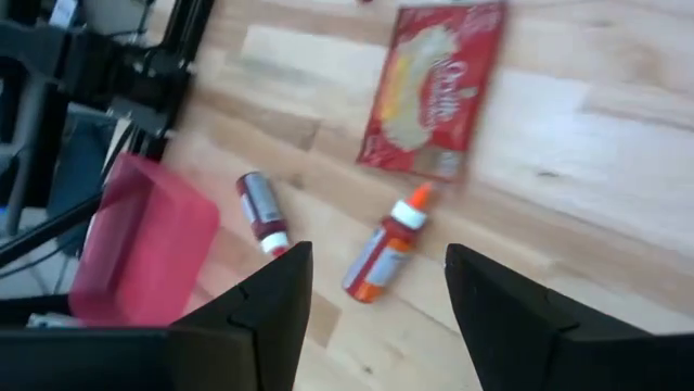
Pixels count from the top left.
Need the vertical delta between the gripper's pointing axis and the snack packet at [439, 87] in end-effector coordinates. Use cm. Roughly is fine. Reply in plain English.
Seen from the wrist camera, the snack packet at [439, 87] sits off the gripper axis vertically, at 4 centimetres up.
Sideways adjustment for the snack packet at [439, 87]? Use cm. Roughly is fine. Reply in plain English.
The lateral shift required before the jaws line up with the snack packet at [439, 87] is 7 centimetres to the right.
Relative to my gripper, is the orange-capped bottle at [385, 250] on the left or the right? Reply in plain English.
Relative to my fingers, the orange-capped bottle at [385, 250] is on my right.
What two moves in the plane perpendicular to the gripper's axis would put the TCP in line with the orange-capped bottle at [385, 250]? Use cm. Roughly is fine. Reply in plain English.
To line the gripper up with the orange-capped bottle at [385, 250] in its own frame, it should move 2 centimetres to the right and 9 centimetres down.
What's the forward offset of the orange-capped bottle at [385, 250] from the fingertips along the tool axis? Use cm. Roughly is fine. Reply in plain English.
Moving straight along its axis, the tool tip reaches the level of the orange-capped bottle at [385, 250] after 17 centimetres.
